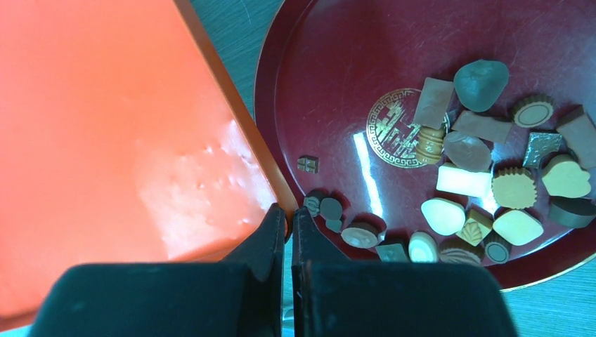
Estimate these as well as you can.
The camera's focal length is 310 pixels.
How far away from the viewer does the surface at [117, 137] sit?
16.6 centimetres
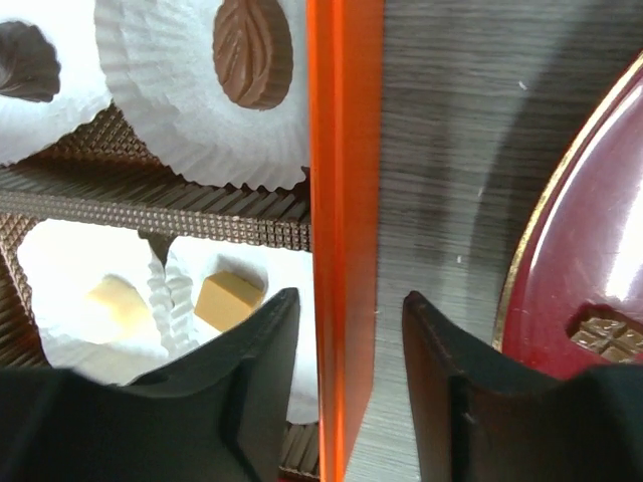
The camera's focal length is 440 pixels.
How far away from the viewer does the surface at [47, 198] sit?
15.3 centimetres
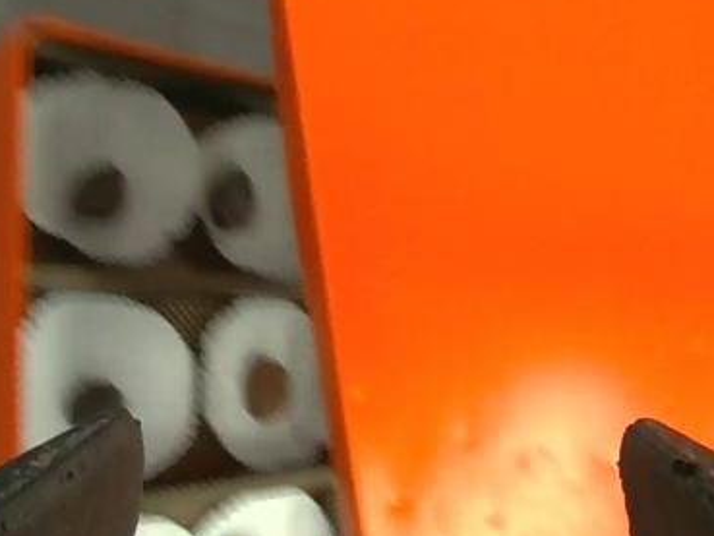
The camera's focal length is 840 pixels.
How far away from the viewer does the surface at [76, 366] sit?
40.4 centimetres
